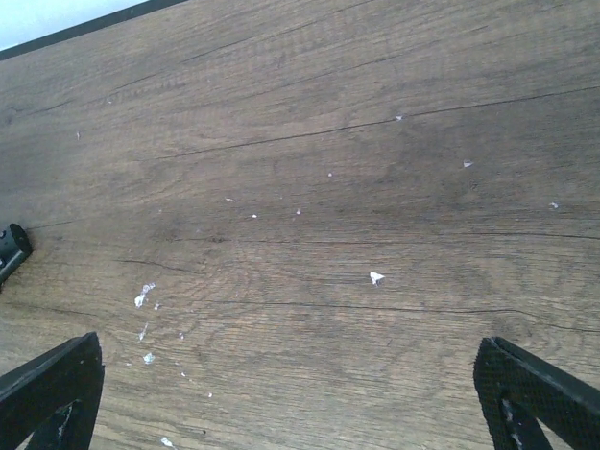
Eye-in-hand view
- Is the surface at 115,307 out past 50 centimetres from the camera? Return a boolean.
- False
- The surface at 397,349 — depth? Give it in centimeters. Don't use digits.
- Twenty-one centimetres.
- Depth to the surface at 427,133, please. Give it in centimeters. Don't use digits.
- Twenty-four centimetres.
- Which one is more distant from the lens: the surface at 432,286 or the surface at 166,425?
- The surface at 166,425.
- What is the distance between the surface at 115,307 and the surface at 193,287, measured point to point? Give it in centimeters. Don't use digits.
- Seven centimetres.
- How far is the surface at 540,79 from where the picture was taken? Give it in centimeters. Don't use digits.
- Twenty-two centimetres.
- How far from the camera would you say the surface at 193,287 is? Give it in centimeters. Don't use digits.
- Twenty-seven centimetres.
